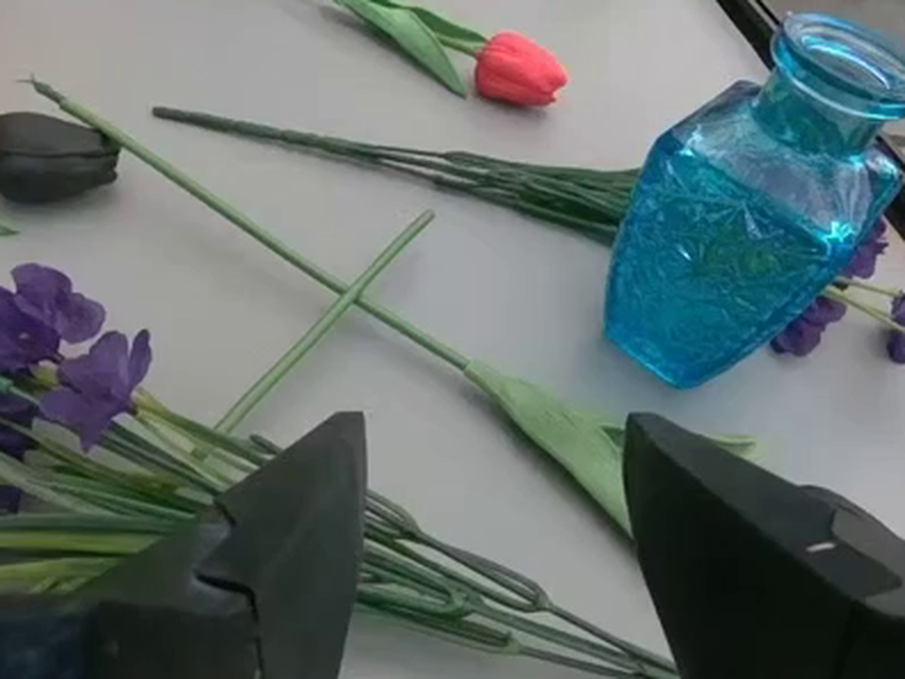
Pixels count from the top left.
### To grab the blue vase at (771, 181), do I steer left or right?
Right

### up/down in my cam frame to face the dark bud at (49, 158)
Up

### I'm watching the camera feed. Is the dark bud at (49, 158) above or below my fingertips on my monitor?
Above

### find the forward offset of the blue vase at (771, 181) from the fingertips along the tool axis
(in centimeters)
Roughly 12 cm

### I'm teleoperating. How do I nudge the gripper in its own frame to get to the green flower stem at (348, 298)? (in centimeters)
4 cm to the left, 3 cm down and 15 cm forward

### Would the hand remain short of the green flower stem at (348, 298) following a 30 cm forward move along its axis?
No

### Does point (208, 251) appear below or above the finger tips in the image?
Above

